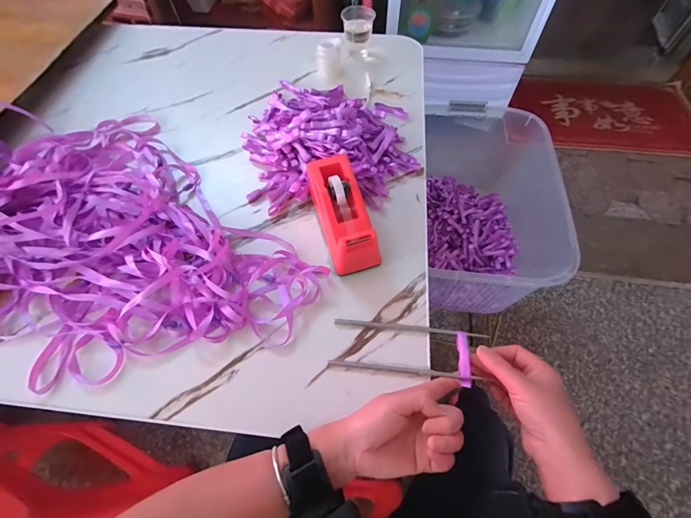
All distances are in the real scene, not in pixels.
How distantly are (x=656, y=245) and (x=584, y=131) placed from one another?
69.4 cm

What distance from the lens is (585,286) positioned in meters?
1.229

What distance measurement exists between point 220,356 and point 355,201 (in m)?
0.250

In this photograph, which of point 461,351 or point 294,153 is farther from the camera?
point 294,153

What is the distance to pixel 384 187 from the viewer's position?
48.9 centimetres

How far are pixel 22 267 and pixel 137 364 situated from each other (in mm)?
209

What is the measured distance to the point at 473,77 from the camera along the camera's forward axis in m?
1.422

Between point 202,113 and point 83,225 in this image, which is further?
point 202,113

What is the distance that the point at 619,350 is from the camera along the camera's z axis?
110.1 cm

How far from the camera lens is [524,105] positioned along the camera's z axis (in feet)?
6.017

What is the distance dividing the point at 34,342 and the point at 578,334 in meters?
1.417

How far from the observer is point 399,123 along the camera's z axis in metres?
0.573

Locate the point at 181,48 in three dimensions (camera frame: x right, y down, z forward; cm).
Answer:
(-36.4, -46.8, 70.8)

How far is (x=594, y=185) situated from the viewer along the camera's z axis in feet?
4.926

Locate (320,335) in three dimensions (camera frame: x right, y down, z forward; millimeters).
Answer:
(-29, 91, 380)

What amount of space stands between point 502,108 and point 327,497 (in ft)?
5.783

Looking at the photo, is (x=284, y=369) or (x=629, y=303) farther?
(x=629, y=303)

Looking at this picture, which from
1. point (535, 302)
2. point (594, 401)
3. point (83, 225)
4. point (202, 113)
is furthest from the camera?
point (535, 302)

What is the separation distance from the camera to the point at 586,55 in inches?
79.78

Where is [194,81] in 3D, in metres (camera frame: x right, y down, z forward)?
(-0.314, -0.369, 0.664)

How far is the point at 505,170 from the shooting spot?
37.95 inches

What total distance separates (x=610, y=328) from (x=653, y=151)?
1115 mm

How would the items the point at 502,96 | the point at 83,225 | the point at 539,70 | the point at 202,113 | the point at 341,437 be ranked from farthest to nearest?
1. the point at 539,70
2. the point at 502,96
3. the point at 202,113
4. the point at 83,225
5. the point at 341,437
